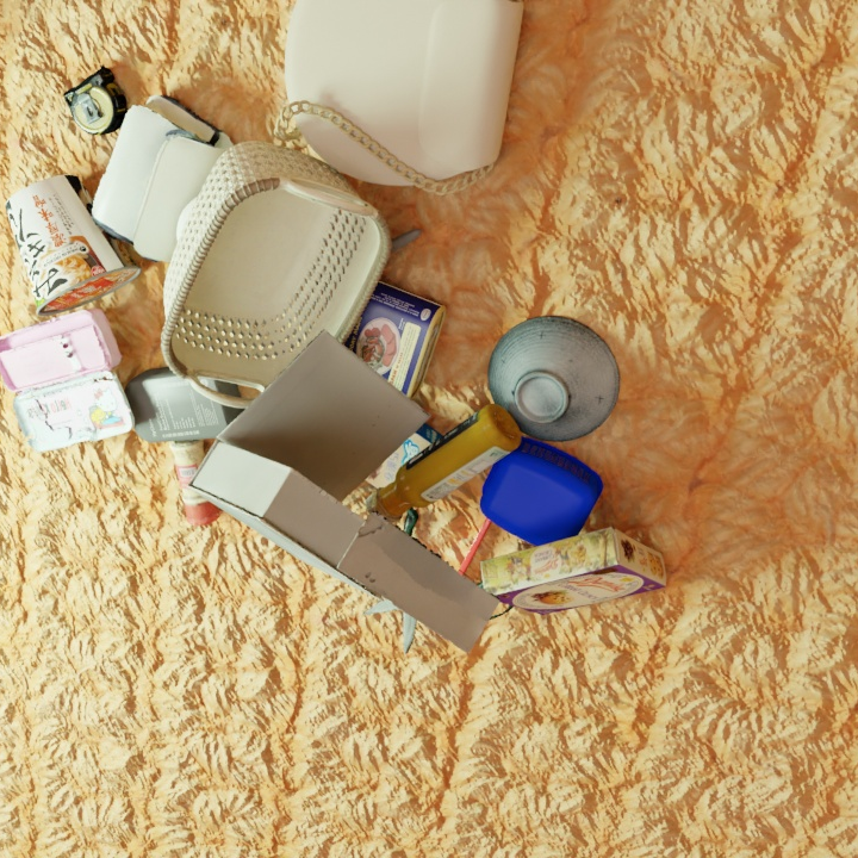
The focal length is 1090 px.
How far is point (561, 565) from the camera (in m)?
1.107
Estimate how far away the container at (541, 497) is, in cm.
114.0
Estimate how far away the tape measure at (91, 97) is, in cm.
116.7
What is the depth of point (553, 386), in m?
1.071
